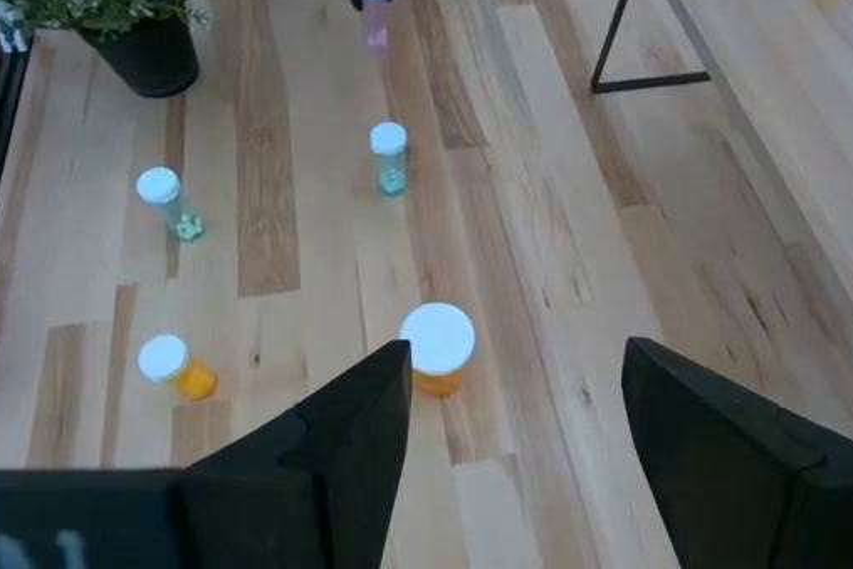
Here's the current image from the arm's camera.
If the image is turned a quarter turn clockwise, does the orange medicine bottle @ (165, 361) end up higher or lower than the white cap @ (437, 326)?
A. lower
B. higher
B. higher
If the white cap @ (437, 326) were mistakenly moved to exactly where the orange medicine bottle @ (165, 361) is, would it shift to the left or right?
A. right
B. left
B. left
